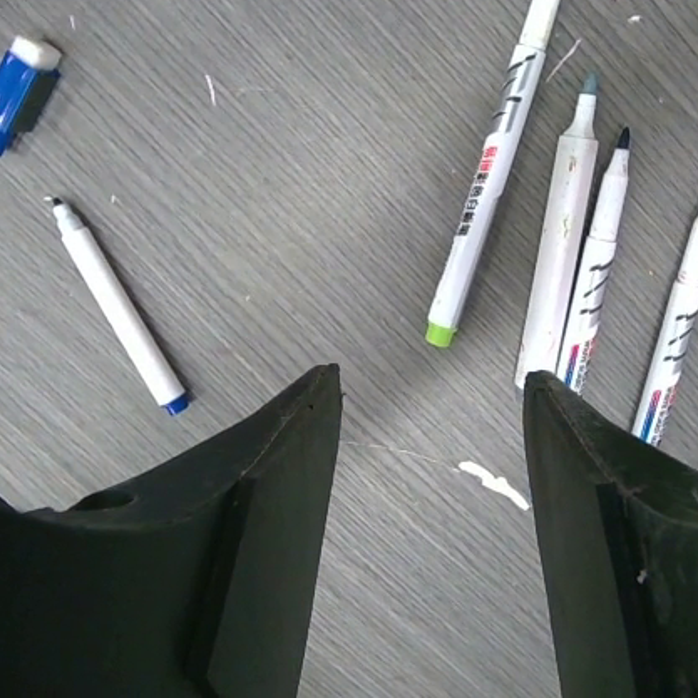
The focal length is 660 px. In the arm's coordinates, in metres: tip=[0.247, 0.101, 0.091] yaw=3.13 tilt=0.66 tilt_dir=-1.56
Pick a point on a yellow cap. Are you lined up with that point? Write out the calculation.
Yellow cap: pixel (439, 337)
Where the gripper would land if lowered vertically: (436, 312)
Error right in the picture ≈ 0.001 m
Error up in the picture ≈ -0.009 m
Picture right, in the arm's axes = (cos(yaw), sin(yaw)) = (cos(3.13), sin(3.13)) = (-1.000, 0.012)
Picture up, in the arm's axes = (-sin(yaw), cos(yaw)) = (-0.012, -1.000)
Move = error right × picture right + error up × picture up = 0.001 × (-1.000, 0.012) + (-0.009) × (-0.012, -1.000) = (-0.001, 0.009) m
Target = tip + move = (0.247, 0.101) + (-0.001, 0.009) = (0.246, 0.110) m
Length of the move = √((-0.001)² + 0.009²) = 0.009 m
Lined up (within 0.02 m)? 0.009 < 0.02, so yes
